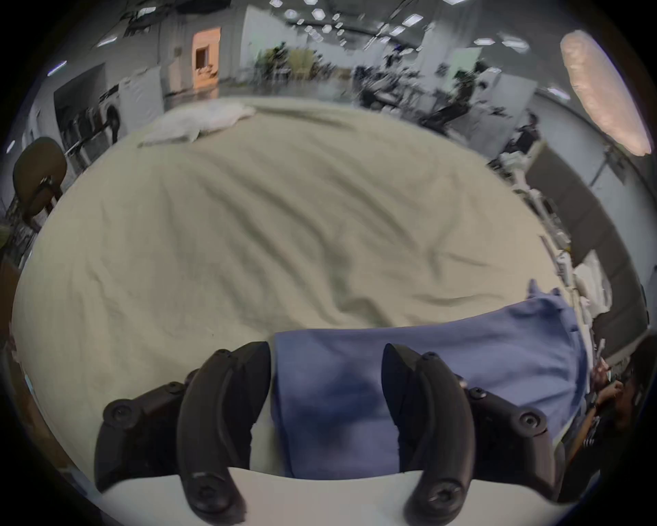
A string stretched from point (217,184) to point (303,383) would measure 23.3 centimeters.
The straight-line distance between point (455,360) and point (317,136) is 41.0 centimeters.
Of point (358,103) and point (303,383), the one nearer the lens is point (303,383).
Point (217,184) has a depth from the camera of 20.2 centimeters.
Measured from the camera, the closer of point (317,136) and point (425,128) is point (317,136).
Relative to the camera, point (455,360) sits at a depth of 13.6 centimeters.
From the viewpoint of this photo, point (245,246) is 16.0 centimeters away.
